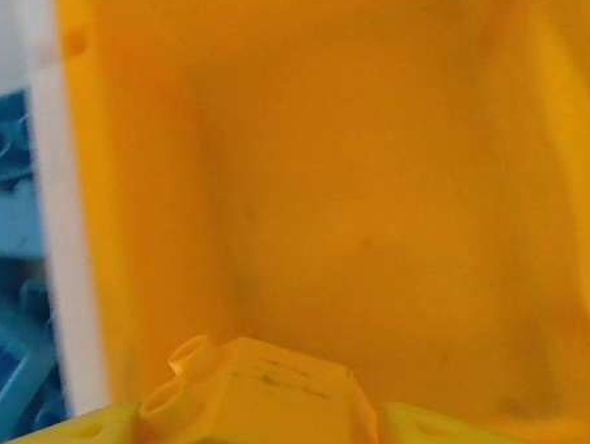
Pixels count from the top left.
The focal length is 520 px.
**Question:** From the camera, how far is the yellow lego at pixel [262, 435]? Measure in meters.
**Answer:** about 0.079 m

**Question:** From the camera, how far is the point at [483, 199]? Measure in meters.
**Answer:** about 0.169 m

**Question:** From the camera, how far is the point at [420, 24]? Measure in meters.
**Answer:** about 0.176 m

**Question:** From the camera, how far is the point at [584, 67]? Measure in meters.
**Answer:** about 0.111 m

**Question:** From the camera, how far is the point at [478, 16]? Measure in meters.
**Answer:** about 0.163 m

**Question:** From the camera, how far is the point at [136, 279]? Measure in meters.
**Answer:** about 0.114 m

